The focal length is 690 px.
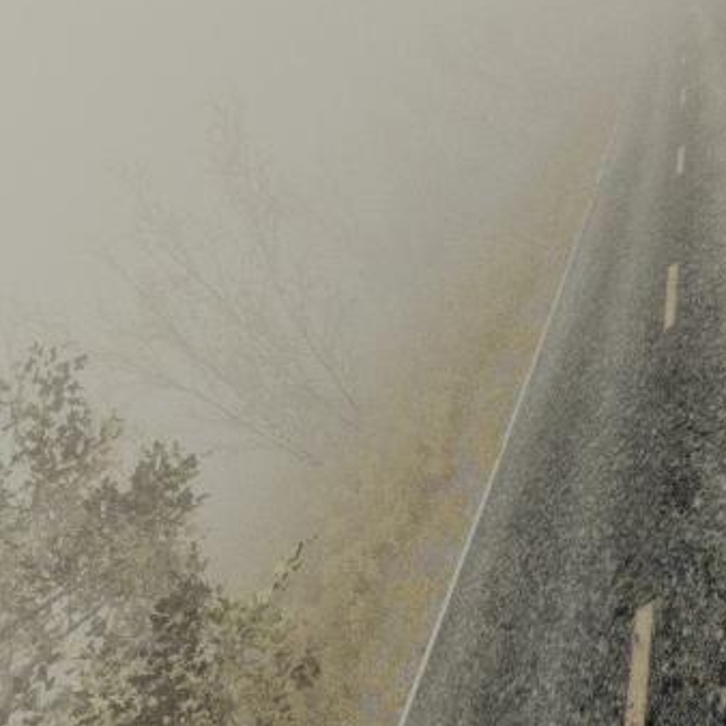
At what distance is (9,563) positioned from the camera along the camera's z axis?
378 inches

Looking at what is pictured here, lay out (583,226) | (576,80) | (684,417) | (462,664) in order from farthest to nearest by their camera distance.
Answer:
(576,80) > (583,226) > (462,664) > (684,417)

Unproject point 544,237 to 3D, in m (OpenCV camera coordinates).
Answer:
(5.78, -3.99, 20.81)

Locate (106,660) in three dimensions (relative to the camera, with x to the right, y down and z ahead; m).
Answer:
(-3.26, 3.84, 10.55)

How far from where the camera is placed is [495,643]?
7.10 meters

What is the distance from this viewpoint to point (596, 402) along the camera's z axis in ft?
28.6

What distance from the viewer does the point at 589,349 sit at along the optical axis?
10289mm

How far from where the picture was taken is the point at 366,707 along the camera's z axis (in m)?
9.40

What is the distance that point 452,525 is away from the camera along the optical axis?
10848 mm

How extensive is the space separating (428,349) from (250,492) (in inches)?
784

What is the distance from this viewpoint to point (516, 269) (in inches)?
750

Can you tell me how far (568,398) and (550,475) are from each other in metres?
1.63

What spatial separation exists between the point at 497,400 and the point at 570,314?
7.45 feet

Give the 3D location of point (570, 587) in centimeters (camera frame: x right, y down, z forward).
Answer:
(195, 204, 647)

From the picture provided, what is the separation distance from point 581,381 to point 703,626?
5.32 meters

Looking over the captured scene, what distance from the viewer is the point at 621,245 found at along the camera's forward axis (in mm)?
12550

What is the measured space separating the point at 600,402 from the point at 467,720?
12.7ft

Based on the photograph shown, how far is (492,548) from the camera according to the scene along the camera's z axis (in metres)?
8.67

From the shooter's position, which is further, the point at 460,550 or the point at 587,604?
the point at 460,550

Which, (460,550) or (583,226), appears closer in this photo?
(460,550)

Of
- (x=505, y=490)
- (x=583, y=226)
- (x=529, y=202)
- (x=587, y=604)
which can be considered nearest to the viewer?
(x=587, y=604)

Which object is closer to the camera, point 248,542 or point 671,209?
point 671,209
